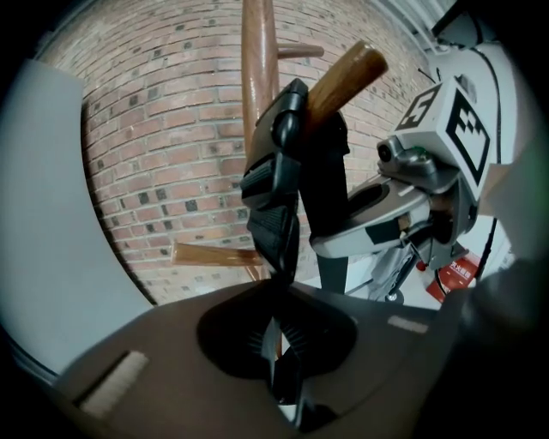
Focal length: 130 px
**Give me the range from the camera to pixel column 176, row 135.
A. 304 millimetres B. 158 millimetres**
A

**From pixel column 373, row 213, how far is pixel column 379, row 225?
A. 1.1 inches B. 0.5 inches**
B

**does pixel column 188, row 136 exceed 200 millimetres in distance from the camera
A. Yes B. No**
A

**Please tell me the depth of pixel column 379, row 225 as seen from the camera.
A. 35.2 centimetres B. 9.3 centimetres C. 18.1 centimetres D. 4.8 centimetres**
B

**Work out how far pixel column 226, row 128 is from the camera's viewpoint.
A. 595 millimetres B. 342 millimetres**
B

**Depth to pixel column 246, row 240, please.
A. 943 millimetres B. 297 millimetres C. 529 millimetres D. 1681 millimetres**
C

